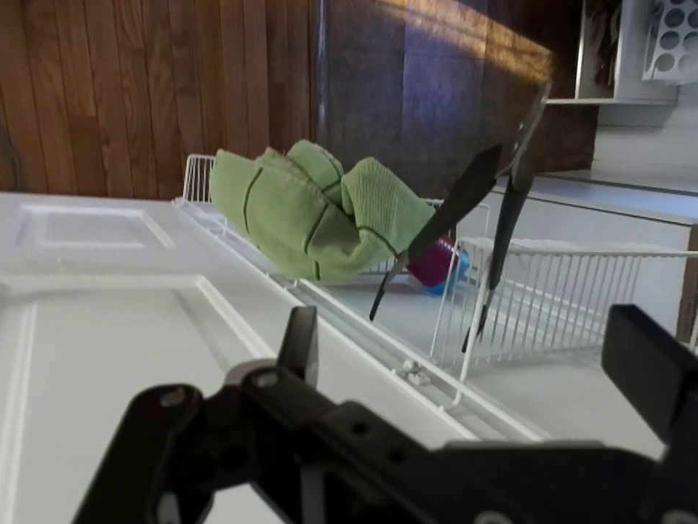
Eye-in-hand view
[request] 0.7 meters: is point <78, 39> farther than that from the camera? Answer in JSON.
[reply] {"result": true}
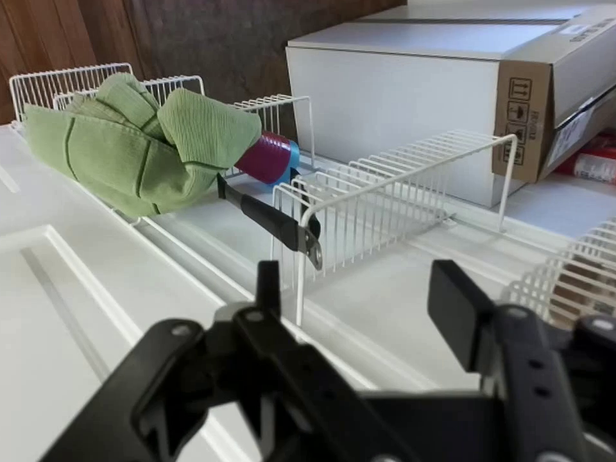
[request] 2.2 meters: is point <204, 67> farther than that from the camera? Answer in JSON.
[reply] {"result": false}
